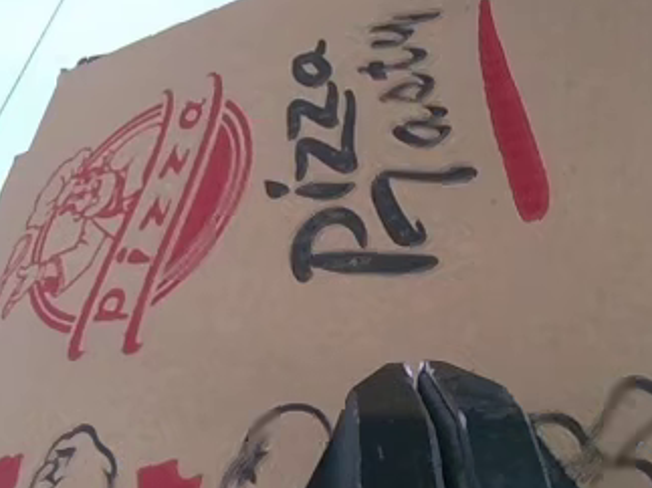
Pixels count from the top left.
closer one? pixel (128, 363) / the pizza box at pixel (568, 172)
the pizza box at pixel (568, 172)
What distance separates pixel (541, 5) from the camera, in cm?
15.5 centimetres
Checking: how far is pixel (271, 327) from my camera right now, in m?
0.144 metres
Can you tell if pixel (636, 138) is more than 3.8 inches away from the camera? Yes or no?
yes
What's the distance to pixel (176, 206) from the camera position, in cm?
18.4 centimetres
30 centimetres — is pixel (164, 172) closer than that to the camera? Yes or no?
yes
